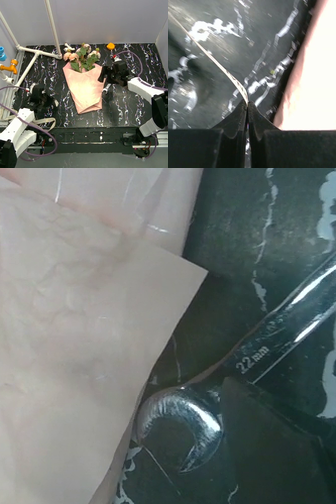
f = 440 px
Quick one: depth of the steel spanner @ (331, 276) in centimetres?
20cm.
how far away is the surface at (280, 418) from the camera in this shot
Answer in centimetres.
10cm.
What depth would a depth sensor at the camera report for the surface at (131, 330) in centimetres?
19cm.
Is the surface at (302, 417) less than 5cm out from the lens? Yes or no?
No.
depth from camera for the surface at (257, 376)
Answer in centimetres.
22cm.
